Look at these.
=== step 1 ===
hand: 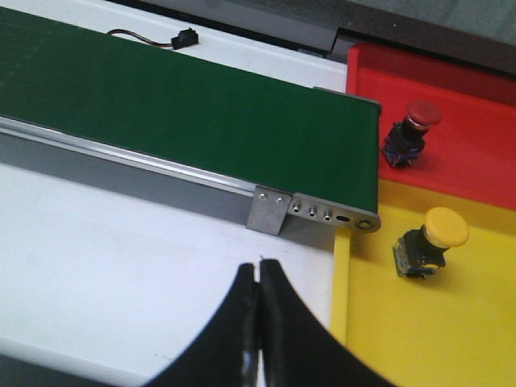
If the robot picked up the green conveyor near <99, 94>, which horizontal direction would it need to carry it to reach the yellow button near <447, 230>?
Right.
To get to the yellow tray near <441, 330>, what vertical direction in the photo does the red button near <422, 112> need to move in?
Down.
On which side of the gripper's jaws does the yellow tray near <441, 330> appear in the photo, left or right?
Right.
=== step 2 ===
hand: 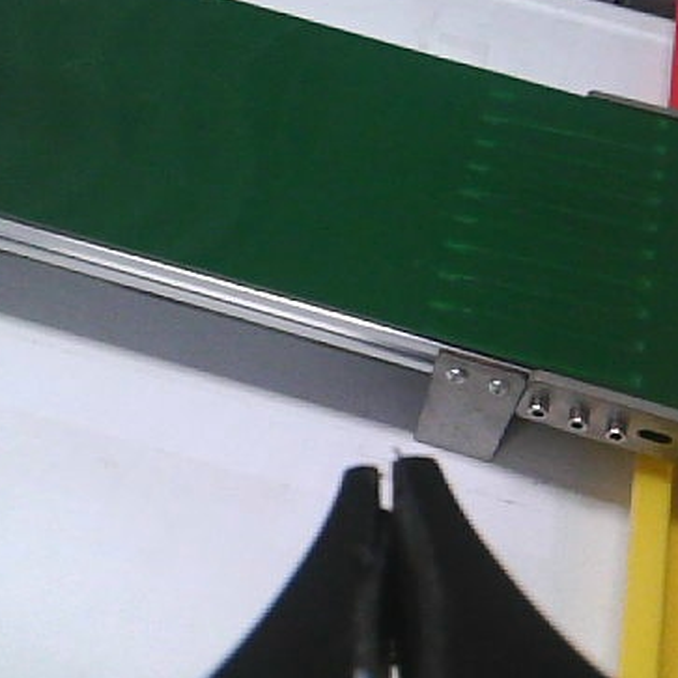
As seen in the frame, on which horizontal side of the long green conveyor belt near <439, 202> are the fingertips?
Left.
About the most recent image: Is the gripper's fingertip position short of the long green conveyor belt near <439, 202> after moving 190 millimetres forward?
Yes.
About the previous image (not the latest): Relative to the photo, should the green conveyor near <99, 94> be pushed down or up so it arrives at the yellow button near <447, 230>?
Down.
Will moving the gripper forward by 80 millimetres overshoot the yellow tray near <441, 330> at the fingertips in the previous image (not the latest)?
No.
